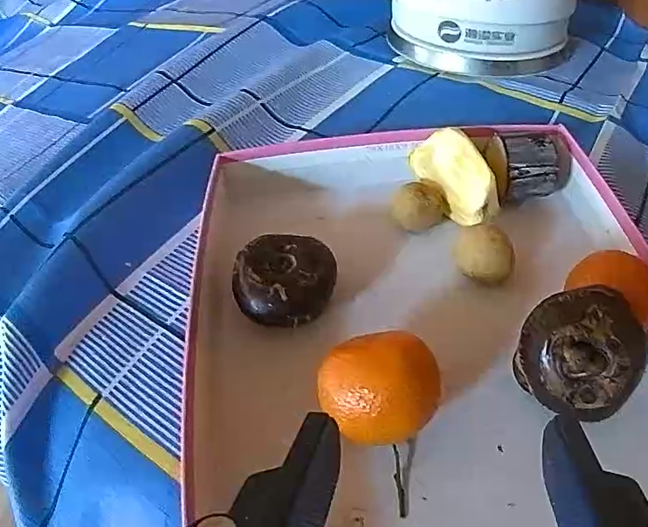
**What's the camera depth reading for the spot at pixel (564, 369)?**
165 mm

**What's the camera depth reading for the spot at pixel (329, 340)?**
219 mm

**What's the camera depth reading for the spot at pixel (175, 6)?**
558 mm

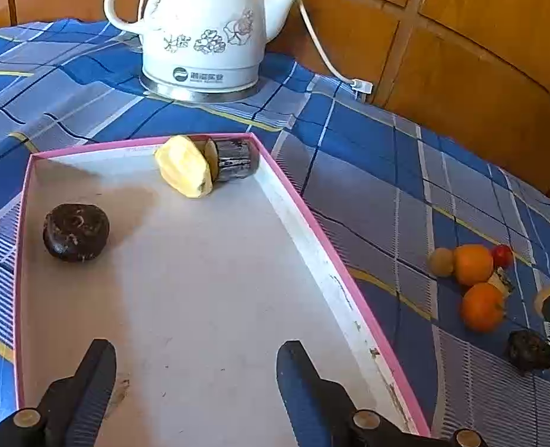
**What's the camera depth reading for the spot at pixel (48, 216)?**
196 mm

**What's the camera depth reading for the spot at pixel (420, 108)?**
548 mm

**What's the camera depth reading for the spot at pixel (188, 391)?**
171 mm

